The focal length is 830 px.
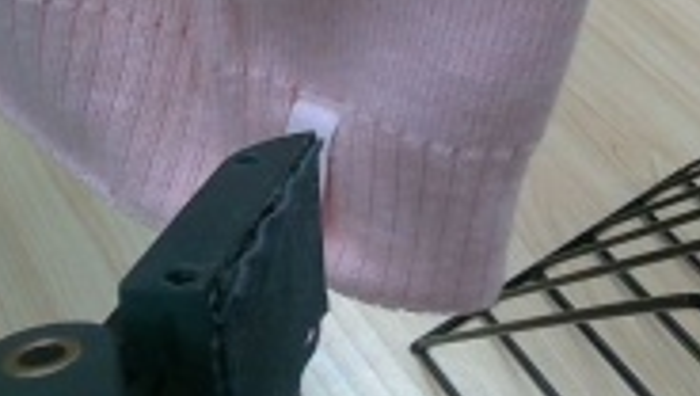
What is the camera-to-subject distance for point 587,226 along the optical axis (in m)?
0.372

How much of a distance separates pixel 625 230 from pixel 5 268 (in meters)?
0.271

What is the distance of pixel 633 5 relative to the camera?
459 millimetres

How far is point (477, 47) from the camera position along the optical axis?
0.106 meters

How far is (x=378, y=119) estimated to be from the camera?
12.5cm

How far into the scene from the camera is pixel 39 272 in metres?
0.379

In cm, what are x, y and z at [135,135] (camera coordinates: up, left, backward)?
(1.3, 4.1, -16.9)

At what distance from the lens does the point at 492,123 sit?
12.5 centimetres

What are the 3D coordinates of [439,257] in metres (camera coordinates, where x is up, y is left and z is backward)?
(-0.010, -0.016, -0.146)

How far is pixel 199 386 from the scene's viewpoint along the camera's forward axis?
7.1 centimetres

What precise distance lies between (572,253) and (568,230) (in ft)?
0.052

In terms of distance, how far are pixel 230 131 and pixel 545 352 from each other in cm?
22.0

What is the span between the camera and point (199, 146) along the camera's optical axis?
6.51 inches

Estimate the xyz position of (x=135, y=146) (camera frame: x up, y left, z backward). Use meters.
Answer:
(0.010, 0.041, -0.169)

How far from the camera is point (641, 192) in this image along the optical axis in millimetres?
382

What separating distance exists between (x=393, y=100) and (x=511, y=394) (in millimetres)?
236
